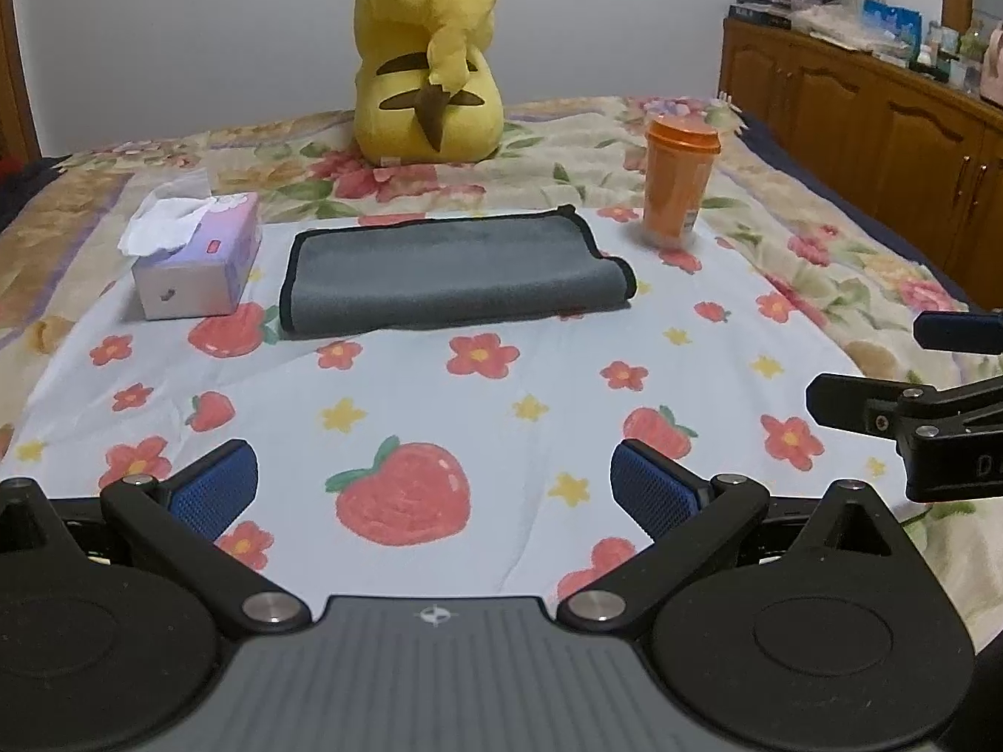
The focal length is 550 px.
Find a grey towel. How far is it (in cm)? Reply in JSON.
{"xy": [426, 274], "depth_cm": 49.5}
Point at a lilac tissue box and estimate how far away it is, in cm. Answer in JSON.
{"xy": [200, 277], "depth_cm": 44.4}
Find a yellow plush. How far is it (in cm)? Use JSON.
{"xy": [426, 94], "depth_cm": 74.3}
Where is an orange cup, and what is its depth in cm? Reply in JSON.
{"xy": [681, 144], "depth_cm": 49.8}
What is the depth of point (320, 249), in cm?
54.7
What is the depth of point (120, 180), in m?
0.794
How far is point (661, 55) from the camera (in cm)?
177.0
